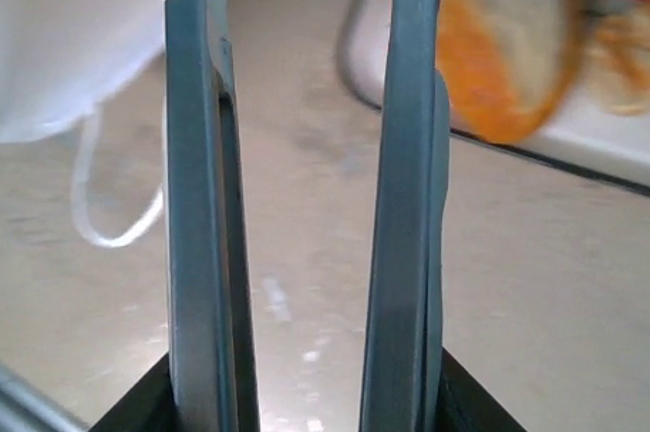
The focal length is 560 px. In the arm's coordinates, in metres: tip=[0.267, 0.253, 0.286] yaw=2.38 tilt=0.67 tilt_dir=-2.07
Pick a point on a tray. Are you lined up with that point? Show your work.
Tray: pixel (649, 154)
Going straight down, the gripper lands at: (397, 295)
Error right in the image ≈ 0.156 m
Error up in the image ≈ 0.085 m
Image right, in the arm's axes = (cos(yaw), sin(yaw)) = (cos(2.38), sin(2.38)) = (-0.724, 0.690)
Image up, in the arm's axes = (-sin(yaw), cos(yaw)) = (-0.690, -0.724)
Move = error right × image right + error up × image up = 0.156 × (-0.724, 0.690) + 0.085 × (-0.690, -0.724) = (-0.172, 0.046) m
Goal = tip + move = (0.267, 0.253) + (-0.172, 0.046) = (0.095, 0.299) m
Length of the move = √((-0.172)² + 0.046²) = 0.178 m
Lined up (within 0.02 m)? 0.178 ≥ 0.02, so no
